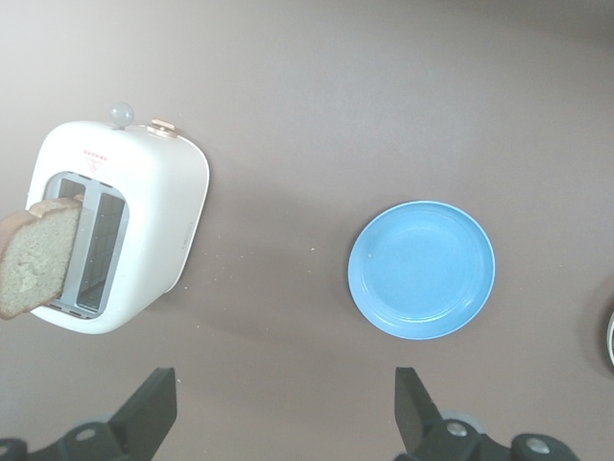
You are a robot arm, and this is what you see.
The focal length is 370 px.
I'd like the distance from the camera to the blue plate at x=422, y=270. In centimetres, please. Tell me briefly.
About 52.8 centimetres.
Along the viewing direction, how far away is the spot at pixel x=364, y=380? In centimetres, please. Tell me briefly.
Roughly 57.6 centimetres.
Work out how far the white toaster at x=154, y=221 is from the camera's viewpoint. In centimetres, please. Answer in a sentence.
That's 38.2 centimetres.
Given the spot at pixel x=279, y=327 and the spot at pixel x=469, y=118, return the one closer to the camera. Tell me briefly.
the spot at pixel x=469, y=118
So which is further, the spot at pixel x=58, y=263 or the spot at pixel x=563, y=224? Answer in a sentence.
The spot at pixel x=563, y=224 is farther.
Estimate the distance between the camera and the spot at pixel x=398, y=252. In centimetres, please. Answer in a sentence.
I'd say 52.5 centimetres.
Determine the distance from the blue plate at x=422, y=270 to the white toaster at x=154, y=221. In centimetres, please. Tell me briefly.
Estimated: 35.8 centimetres.
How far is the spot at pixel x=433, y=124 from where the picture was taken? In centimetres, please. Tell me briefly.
Maybe 49.2 centimetres.
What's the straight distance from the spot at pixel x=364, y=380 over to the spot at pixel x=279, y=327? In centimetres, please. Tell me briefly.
approx 15.7 centimetres
